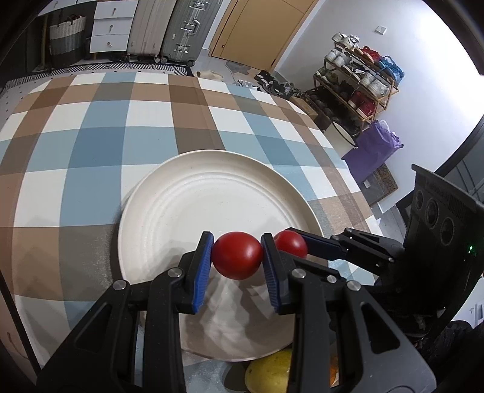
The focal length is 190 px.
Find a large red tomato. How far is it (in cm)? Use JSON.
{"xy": [237, 251], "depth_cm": 10.3}
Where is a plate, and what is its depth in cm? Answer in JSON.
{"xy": [217, 191], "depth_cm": 18.8}
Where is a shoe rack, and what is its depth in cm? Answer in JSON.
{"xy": [380, 101], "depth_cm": 99.7}
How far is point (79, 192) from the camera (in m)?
0.128
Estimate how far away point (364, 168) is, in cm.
114.1
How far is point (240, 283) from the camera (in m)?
0.148
